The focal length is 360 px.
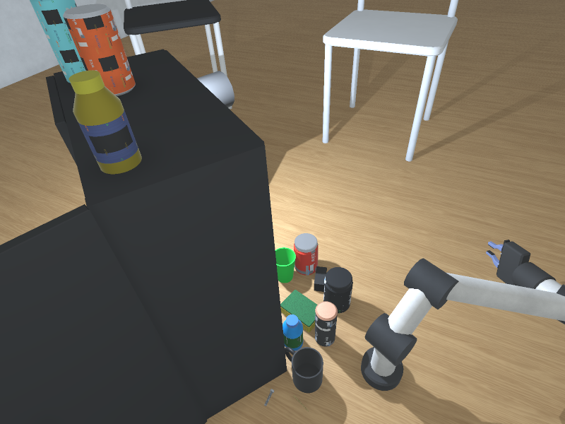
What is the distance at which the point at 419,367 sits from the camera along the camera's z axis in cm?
87.8

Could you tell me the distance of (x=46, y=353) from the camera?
42.4cm

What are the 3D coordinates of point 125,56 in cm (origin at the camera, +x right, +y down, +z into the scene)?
(-25.2, -25.0, 57.4)

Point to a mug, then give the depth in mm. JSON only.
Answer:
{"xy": [307, 367], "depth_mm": 887}

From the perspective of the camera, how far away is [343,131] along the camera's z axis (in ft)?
5.662

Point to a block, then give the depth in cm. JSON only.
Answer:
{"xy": [320, 278], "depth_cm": 104.7}

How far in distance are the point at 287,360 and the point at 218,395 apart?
20.1cm

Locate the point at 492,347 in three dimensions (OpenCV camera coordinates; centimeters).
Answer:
(53.1, 34.2, 90.5)

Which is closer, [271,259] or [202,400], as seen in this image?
[271,259]

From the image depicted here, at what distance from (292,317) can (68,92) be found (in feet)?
2.170

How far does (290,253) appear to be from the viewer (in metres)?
1.065

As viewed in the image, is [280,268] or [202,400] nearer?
[202,400]

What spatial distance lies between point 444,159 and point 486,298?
915mm

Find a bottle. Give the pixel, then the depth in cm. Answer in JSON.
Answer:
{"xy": [104, 124], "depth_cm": 38.1}

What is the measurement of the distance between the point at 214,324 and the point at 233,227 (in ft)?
0.688

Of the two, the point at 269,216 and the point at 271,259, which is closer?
the point at 269,216

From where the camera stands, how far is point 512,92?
6.329ft

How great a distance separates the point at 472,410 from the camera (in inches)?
31.53

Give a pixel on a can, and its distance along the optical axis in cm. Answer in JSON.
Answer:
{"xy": [100, 45], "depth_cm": 53.2}

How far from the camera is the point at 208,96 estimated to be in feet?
1.862

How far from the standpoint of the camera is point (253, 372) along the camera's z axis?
0.799 metres
